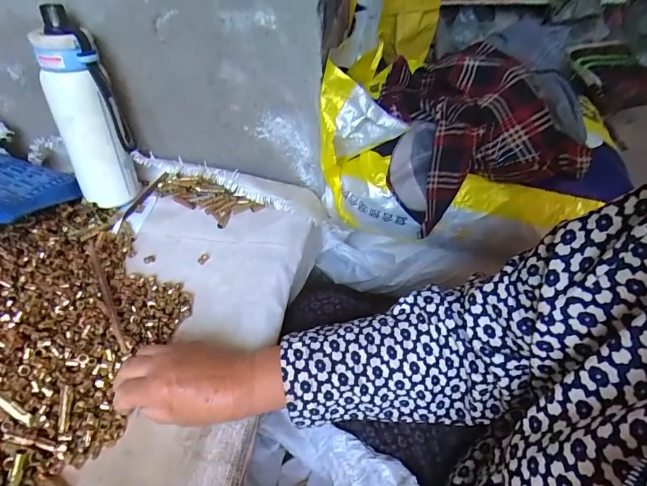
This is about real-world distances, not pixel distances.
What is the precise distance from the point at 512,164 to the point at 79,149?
0.541 metres

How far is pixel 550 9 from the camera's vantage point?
1932 millimetres

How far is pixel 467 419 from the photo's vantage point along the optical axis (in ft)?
1.205

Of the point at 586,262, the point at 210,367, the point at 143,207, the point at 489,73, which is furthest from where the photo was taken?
the point at 143,207

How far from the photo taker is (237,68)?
1.616 ft

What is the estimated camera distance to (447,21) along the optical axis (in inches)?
88.36

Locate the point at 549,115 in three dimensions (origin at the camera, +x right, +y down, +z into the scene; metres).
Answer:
(0.270, -0.152, 0.484)

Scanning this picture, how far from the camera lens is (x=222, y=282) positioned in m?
0.484

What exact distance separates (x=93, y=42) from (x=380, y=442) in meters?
0.544

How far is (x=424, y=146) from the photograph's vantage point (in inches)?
20.53

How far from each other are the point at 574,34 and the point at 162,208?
1987mm

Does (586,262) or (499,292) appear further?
(499,292)

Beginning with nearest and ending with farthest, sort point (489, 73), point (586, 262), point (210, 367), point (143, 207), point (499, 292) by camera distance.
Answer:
point (586, 262) → point (499, 292) → point (210, 367) → point (489, 73) → point (143, 207)

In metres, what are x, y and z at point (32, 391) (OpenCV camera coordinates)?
(-0.264, 0.135, 0.368)

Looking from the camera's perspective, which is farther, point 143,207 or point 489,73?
point 143,207

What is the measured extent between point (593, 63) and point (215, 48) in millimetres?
1542

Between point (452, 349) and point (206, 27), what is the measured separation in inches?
16.60

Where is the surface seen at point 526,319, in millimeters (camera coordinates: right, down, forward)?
(152, 57, 303)

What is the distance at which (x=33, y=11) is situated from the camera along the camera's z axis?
0.447 m

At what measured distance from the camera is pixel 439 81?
574 millimetres

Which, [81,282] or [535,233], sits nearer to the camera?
[81,282]

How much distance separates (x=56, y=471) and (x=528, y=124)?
0.599m

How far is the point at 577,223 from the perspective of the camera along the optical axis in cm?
27.8
